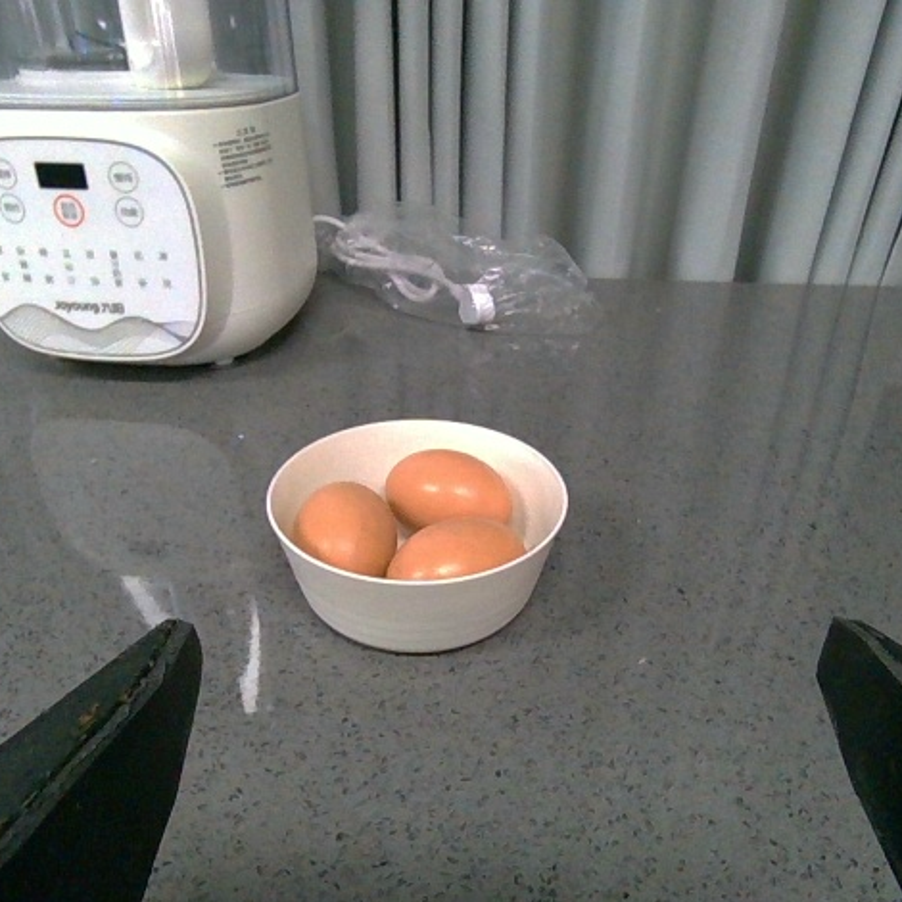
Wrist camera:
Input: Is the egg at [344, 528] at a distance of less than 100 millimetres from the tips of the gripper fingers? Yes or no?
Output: no
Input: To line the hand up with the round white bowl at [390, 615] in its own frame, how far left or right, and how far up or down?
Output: 24 millimetres to the left; 110 millimetres down
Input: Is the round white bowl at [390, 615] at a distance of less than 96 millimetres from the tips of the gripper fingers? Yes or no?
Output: no
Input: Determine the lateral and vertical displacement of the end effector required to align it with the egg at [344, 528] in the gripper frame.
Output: 42 millimetres to the left; 96 millimetres down
